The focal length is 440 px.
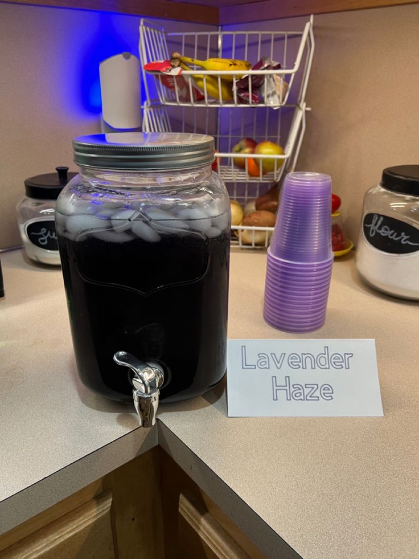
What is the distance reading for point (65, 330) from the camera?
698 millimetres

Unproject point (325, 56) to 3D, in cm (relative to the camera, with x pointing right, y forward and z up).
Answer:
(26, 99, 50)

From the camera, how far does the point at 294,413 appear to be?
1.72 ft

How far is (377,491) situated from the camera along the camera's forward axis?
432 millimetres

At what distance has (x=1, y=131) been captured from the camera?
0.93 m

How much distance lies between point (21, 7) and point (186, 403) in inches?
33.7

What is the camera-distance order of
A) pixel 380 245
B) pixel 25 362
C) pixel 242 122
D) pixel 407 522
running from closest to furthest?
pixel 407 522
pixel 25 362
pixel 380 245
pixel 242 122

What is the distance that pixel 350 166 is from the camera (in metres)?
1.01

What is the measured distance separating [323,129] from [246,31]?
35 cm

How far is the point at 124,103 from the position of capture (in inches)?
40.5

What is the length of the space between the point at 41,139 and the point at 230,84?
1.45 feet

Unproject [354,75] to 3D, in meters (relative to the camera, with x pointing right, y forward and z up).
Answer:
(0.31, 0.95, 0.44)

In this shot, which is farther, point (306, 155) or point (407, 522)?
point (306, 155)

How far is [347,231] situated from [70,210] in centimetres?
78

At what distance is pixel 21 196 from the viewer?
39.1 inches

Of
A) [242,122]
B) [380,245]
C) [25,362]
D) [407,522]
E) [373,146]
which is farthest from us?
[242,122]

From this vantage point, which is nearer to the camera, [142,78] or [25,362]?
[25,362]

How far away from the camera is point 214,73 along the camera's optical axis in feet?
2.81

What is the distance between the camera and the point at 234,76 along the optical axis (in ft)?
2.82

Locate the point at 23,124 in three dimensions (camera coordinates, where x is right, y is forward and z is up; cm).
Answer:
(-41, 96, 34)

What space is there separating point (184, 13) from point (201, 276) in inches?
37.3

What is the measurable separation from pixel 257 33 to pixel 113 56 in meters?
0.34

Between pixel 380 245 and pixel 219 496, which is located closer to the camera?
pixel 219 496
